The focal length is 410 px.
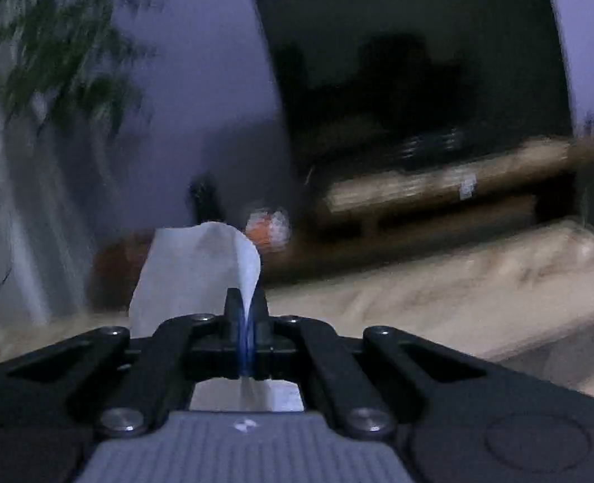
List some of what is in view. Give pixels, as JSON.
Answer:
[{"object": "white foam sheet", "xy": [190, 276]}]

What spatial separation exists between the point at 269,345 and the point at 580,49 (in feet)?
5.047

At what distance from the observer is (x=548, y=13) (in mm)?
949

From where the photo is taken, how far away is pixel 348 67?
985mm

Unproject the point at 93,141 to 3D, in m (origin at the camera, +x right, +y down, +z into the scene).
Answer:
(-0.660, -0.318, 1.215)

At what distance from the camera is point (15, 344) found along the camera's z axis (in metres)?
0.549

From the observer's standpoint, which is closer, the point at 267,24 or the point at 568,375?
the point at 568,375

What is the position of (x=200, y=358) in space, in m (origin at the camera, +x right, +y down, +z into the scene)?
(-0.021, 0.027, 0.091)

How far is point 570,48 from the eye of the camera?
107.9 cm

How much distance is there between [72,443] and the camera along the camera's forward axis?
47 mm

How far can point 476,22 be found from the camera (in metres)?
0.963

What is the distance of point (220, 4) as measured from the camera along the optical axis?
3.682ft

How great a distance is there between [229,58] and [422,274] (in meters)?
0.965

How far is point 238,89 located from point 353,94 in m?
0.391

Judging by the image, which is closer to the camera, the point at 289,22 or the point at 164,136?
the point at 289,22

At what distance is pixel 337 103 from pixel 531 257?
68.8 cm

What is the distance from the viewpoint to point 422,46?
0.975 m

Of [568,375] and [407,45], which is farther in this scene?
[407,45]
